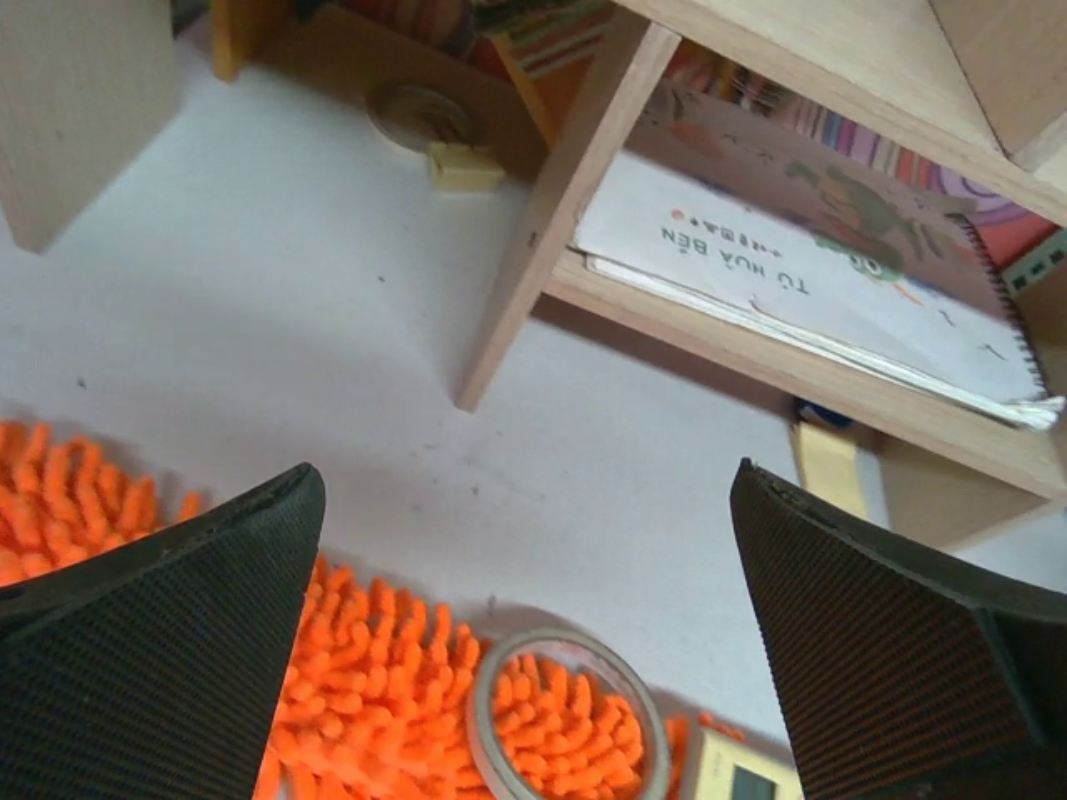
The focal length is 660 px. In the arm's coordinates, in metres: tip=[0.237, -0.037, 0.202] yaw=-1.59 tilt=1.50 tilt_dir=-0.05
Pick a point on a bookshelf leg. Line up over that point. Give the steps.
Bookshelf leg: pixel (636, 54)
Where the gripper would land: (393, 649)
Gap right in the image ≈ 0.026 m
Gap up in the image ≈ 0.146 m
Image right, in the arm's axes = (cos(yaw), sin(yaw)) = (cos(-1.59), sin(-1.59)) = (-0.019, -1.000)
Image up, in the arm's axes = (-sin(yaw), cos(yaw)) = (1.000, -0.019)
Move = gap right × image right + gap up × image up = 0.026 × (-0.019, -1.000) + 0.146 × (1.000, -0.019) = (0.146, -0.029) m
Target = tip + move = (0.237, -0.037) + (0.146, -0.029) = (0.383, -0.066) m
Length of the move = √(0.146² + (-0.029)²) = 0.149 m
Lined up already (within 0.02 m)? 0.149 ≥ 0.02, so no
